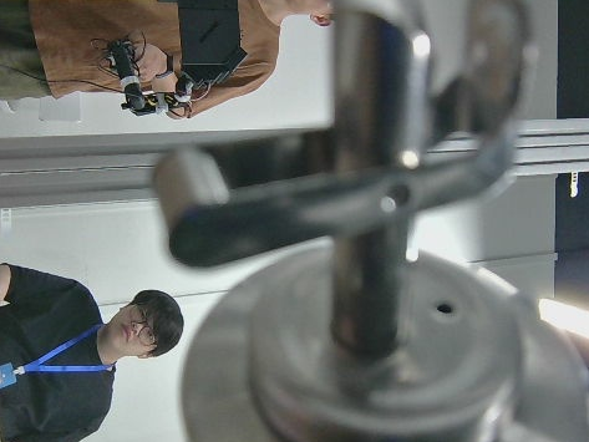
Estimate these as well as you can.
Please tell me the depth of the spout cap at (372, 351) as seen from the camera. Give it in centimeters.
13.3 centimeters, roughly.
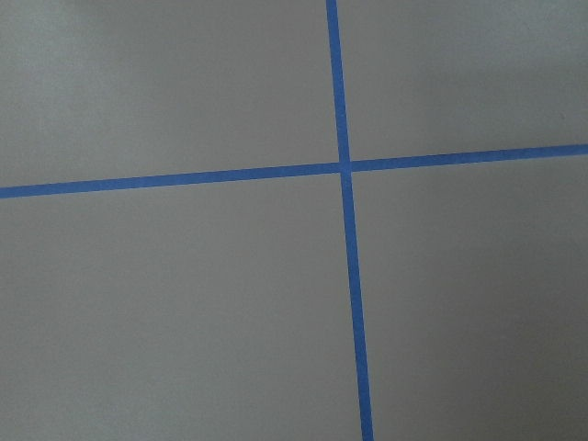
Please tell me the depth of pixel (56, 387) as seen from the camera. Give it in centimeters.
38.9 centimeters, roughly.
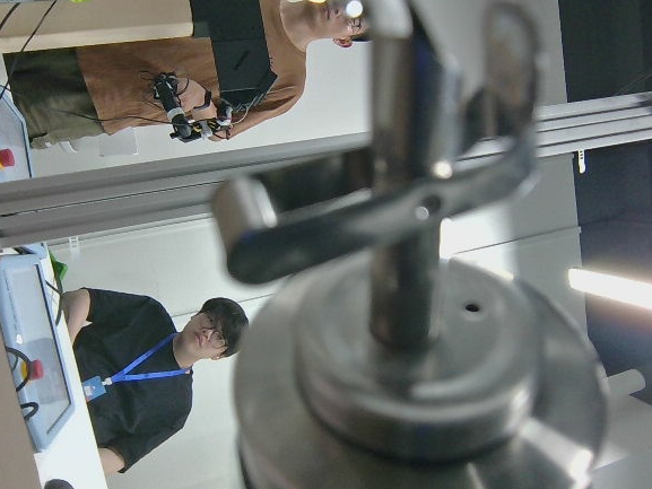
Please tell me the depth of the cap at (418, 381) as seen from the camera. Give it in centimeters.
13.0 centimeters, roughly.
